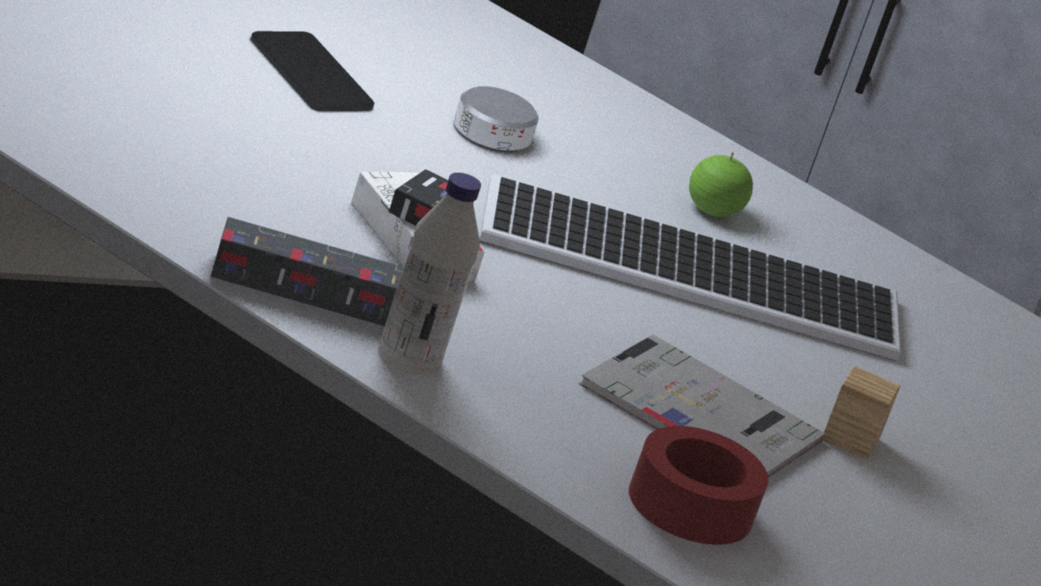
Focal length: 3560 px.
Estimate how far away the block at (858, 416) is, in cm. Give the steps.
Real span ≈ 7.6 cm
Edge pixels: (845, 449), (875, 375)
Span in pixels = √((875 − 845)² + (449 − 375)²) = 80 px
Distance = focal length × real span ÷ span in pixels = 3560 × 7.6 ÷ 80 = 338.2 cm
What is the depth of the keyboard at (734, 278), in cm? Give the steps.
Real span ≈ 43.4 cm
Edge pixels: (485, 207), (898, 326)
Span in pixels = √((898 − 485)² + (326 − 207)²) = 430 px
Distance = focal length × real span ÷ span in pixels = 3560 × 43.4 ÷ 430 = 359.3 cm
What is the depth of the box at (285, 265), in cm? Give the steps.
Real span ≈ 16.8 cm
Edge pixels: (218, 246), (394, 296)
Span in pixels = √((394 − 218)² + (296 − 246)²) = 183 px
Distance = focal length × real span ÷ span in pixels = 3560 × 16.8 ÷ 183 = 326.8 cm
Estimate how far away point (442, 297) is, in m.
3.22
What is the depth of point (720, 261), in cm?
359.0
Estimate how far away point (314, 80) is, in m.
3.70
